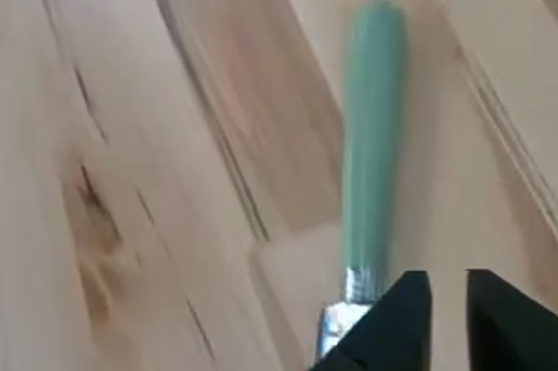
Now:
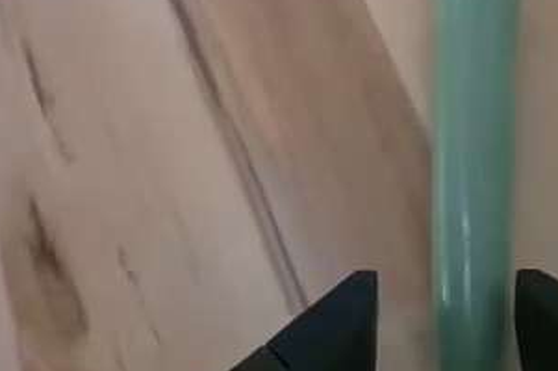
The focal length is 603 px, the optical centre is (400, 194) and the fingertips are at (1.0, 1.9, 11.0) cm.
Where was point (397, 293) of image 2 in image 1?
[323, 216]
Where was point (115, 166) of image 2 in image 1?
[136, 143]
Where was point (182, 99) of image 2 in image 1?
[180, 101]
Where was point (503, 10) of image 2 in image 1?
[395, 41]
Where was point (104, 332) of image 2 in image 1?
[130, 243]
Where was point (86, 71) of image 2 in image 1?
[116, 84]
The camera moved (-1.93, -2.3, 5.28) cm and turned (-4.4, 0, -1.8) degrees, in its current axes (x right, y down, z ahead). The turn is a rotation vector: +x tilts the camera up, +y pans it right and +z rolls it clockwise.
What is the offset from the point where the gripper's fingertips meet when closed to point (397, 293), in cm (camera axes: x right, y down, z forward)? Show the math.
Match in image 1: (323, 216)
Lens distortion: small
Corrected for the turn = (323, 216) rotated by (4.4, 0, 1.8) degrees = (323, 167)
Shift in y = 167 - 293 = -126 px
Pixels from centre = 167 - 194 = -27 px
Depth = (focal length × move down - pixels from centre × move ahead) / shift = (603 × (-2.3) - (-27) × 5.28) / (-126) = (-1386.9 - (-142.56)) / (-126) = -1244.34 / (-126) = 9.9 cm
Right of the camera = (x - centre x) × depth / focal length = (397 - 400) × 9.9 / 603 = 0.0 cm
Down from the camera = (y - centre y) × depth / focal length = (293 - 194) × 9.9 / 603 = 1.6 cm
Offset = (right, down, depth) - fingertips = (0.0, 1.6, 9.9) - (1.0, 1.9, 11.0) = (-1.0, -0.3, -1.1) cm
Between the fingers? yes
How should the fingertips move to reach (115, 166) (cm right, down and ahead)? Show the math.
Match in image 1: (136, 143)
Lens distortion: small
Corrected for the turn = (136, 143) rotated by (4.4, 0, 1.8) degrees = (136, 88)
Shift in y = 88 - 166 = -78 px
Pixels from centre = 88 - 194 = -106 px
Depth = (focal length × move down - pixels from centre × move ahead) / shift = (603 × (-2.3) - (-106) × 5.28) / (-78) = (-1386.9 - (-559.68)) / (-78) = -827.22 / (-78) = 10.6 cm
Right of the camera = (x - centre x) × depth / focal length = (115 - 400) × 10.6 / 603 = -5.0 cm
Down from the camera = (y - centre y) × depth / focal length = (166 - 194) × 10.6 / 603 = -0.5 cm
Offset = (right, down, depth) - fingertips = (-5.0, -0.5, 10.6) - (1.0, 1.9, 11.0) = (-6.0, -2.4, -0.4) cm
Between the fingers? no
